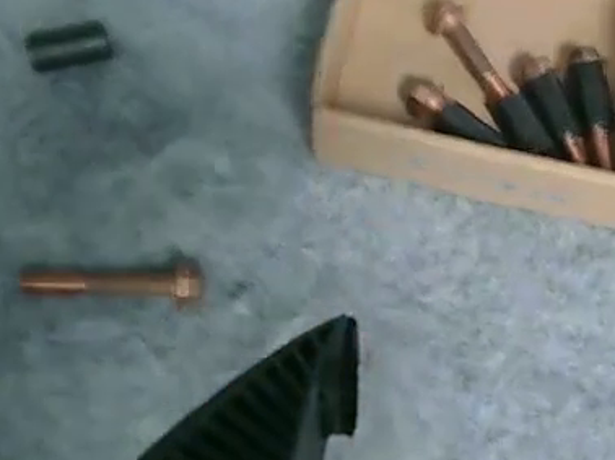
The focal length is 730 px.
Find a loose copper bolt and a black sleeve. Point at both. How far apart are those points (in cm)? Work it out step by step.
Loose copper bolt: at (113, 283), depth ≈ 30.6 cm
Black sleeve: at (69, 46), depth ≈ 33.5 cm
Gap in the image plane ≈ 10.9 cm
Depth gap = 33.5 - 30.6 = 2.9 cm
Distance = sqrt(gap in the image plane^2 + depth gap^2) = sqrt(10.9^2 + 2.9^2) = 11.3 cm
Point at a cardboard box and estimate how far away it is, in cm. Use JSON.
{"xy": [479, 169], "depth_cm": 31.7}
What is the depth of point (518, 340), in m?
0.329
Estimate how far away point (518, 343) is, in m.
0.328
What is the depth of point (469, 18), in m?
0.384
